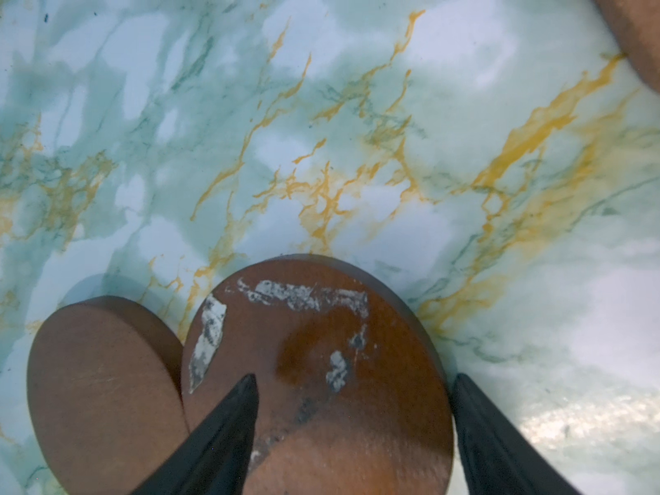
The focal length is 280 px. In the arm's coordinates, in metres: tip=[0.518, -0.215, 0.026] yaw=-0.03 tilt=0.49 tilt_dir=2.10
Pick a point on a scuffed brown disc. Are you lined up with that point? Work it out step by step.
Scuffed brown disc: at (353, 427)
Where the gripper would land: (352, 384)
Offset right in the picture ≈ -0.001 m
Offset up in the picture ≈ -0.016 m
Picture right, in the arm's axes = (cos(yaw), sin(yaw)) = (cos(-0.03), sin(-0.03)) = (1.000, -0.030)
Picture up, in the arm's axes = (-sin(yaw), cos(yaw)) = (0.030, 1.000)
Move = offset right × picture right + offset up × picture up = -0.001 × (1.000, -0.030) + (-0.016) × (0.030, 1.000) = (-0.001, -0.016) m
Target = tip + move = (0.518, -0.215) + (-0.001, -0.016) = (0.517, -0.231) m
Distance to move = √((-0.001)² + (-0.016)²) = 0.016 m
Lined up (within 0.02 m)? 0.016 < 0.02, so yes
